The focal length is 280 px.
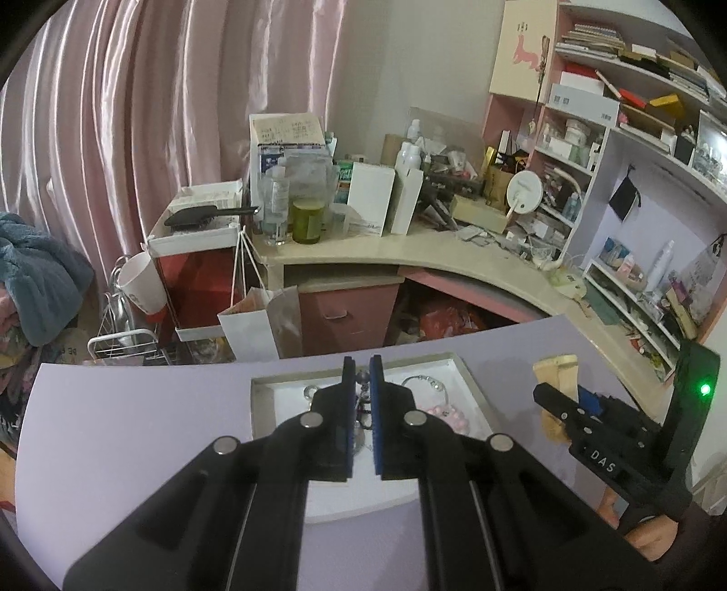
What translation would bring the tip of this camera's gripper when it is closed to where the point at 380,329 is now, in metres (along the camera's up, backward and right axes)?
(-0.072, -0.789, 0.058)

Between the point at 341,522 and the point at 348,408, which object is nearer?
the point at 348,408

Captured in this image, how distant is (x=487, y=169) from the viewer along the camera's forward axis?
3.281ft

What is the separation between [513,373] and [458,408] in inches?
5.70

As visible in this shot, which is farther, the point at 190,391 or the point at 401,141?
the point at 401,141

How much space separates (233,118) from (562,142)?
1123 mm

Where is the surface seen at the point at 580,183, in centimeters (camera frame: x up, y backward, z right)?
(39.3, -68.7, 75.5)

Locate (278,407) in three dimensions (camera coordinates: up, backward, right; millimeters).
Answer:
(-139, -324, -106)

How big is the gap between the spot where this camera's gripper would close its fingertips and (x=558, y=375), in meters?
0.166

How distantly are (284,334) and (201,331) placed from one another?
0.217 metres

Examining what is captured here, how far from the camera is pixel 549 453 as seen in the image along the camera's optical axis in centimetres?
30.1

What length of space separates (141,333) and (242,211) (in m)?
0.437

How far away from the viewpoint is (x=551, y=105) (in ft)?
2.167

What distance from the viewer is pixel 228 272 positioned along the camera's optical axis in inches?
24.90

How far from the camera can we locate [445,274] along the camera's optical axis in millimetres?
770

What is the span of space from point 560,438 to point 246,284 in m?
0.682

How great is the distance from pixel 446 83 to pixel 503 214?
569 millimetres

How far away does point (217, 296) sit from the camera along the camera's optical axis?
581mm

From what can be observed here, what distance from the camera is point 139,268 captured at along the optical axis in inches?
16.93

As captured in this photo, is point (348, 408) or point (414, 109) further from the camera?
point (414, 109)

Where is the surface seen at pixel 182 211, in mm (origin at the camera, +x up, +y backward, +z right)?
(211, -558, -440)

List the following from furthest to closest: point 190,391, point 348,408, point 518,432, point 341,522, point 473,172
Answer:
1. point 473,172
2. point 518,432
3. point 190,391
4. point 341,522
5. point 348,408

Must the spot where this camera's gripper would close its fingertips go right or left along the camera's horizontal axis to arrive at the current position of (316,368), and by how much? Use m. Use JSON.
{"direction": "left", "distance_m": 0.065}

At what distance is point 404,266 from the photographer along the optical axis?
2.561ft

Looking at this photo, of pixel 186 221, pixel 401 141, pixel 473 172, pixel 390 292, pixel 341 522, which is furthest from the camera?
pixel 473 172

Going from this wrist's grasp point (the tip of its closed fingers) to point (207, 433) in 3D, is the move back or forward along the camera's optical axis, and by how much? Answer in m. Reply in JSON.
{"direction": "forward", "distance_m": 0.142}

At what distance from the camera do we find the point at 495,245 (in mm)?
888
